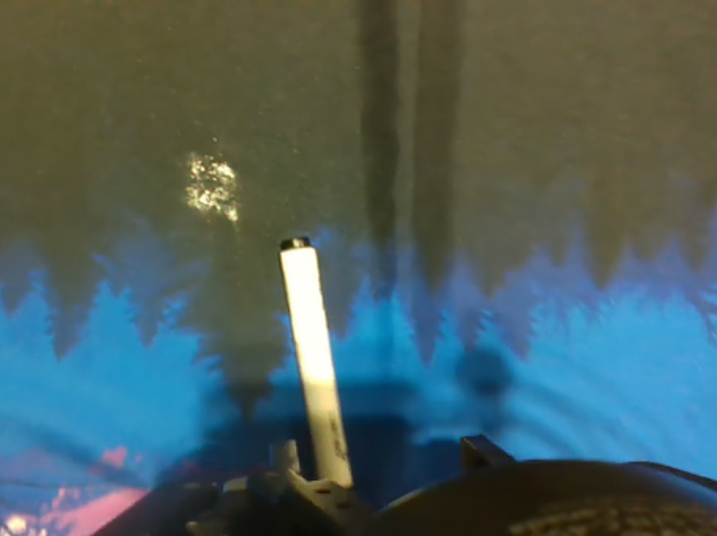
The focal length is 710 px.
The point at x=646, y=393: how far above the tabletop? 0.0 inches
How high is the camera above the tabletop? 13.1 inches
